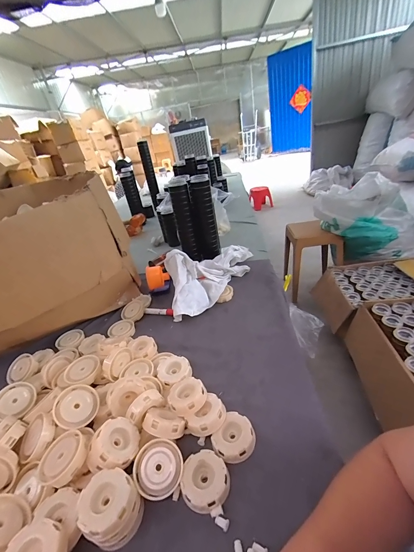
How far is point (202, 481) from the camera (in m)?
0.346
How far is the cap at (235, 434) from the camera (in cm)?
39.2
